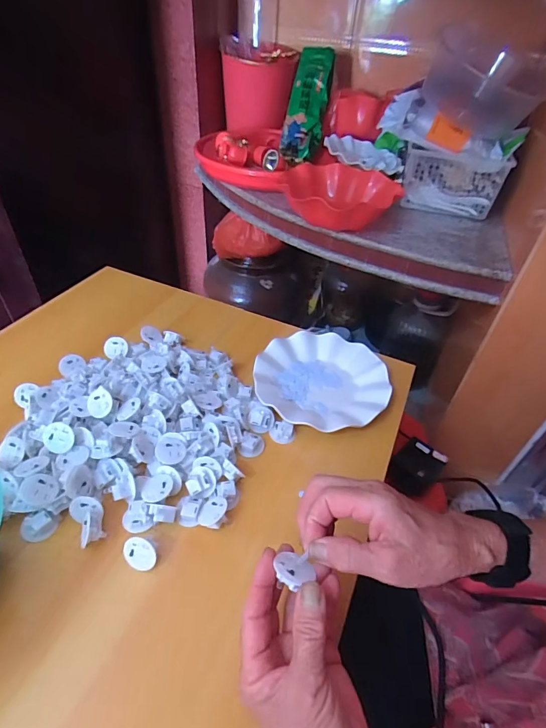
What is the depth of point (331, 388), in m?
0.546
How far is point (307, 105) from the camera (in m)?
0.912
